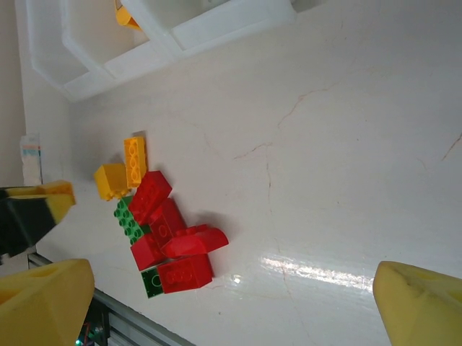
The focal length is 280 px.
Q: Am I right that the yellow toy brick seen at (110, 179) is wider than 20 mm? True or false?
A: true
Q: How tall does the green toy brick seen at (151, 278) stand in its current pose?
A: 28 mm
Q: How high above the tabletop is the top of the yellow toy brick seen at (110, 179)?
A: 32 mm
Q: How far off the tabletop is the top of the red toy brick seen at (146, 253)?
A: 31 mm
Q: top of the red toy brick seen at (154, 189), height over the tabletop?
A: 21 mm
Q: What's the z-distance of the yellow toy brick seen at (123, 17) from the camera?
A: 309 mm
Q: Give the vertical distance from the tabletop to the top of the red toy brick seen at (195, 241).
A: 32 mm
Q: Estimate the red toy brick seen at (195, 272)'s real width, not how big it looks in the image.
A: 32 mm
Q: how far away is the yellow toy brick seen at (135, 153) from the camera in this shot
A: 353 mm
